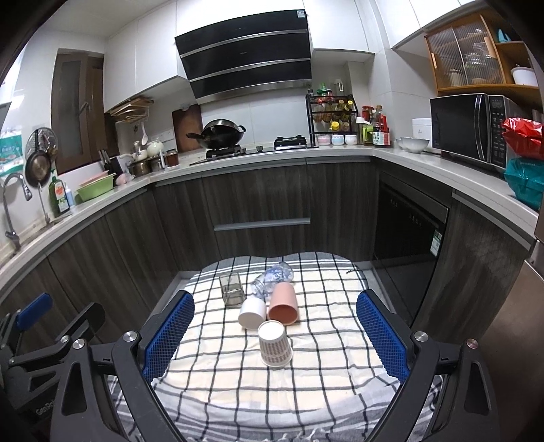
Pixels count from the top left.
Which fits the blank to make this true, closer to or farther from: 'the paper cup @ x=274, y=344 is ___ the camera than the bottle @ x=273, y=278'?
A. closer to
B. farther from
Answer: A
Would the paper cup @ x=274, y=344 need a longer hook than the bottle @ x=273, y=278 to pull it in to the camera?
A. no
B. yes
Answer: A
